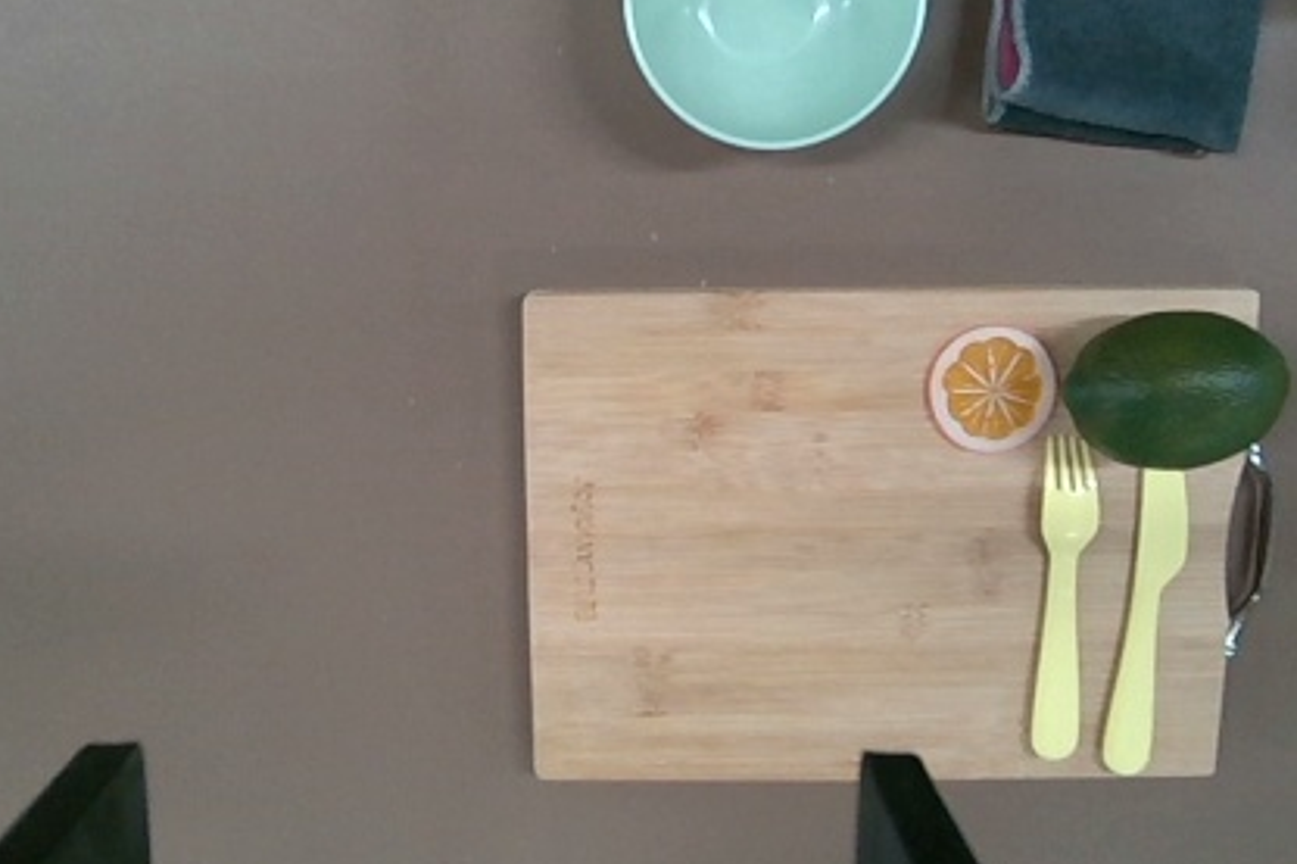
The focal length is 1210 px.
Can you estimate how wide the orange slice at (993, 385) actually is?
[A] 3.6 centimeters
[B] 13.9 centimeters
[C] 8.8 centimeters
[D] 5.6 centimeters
[D] 5.6 centimeters
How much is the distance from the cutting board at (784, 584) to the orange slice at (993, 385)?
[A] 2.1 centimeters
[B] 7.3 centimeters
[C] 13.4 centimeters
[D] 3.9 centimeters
[C] 13.4 centimeters
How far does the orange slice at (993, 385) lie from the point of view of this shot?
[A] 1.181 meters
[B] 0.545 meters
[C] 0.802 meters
[B] 0.545 meters
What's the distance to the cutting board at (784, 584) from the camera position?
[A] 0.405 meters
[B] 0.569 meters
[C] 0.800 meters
[B] 0.569 meters
